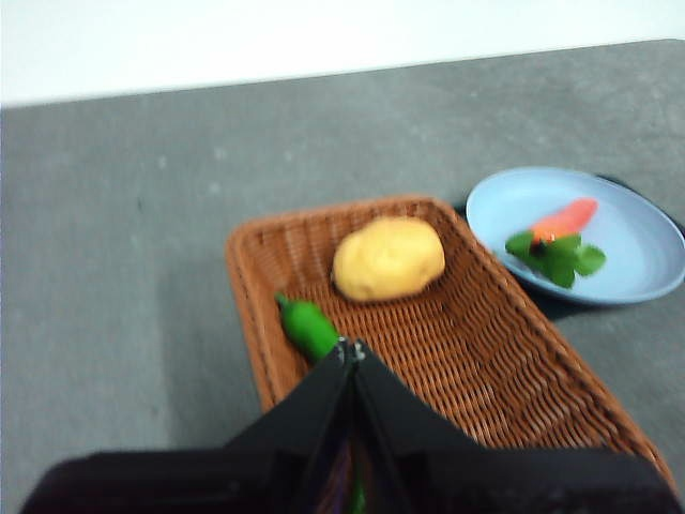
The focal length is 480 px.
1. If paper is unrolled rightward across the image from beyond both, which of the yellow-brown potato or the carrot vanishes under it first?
the yellow-brown potato
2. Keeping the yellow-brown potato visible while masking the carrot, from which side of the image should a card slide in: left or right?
right
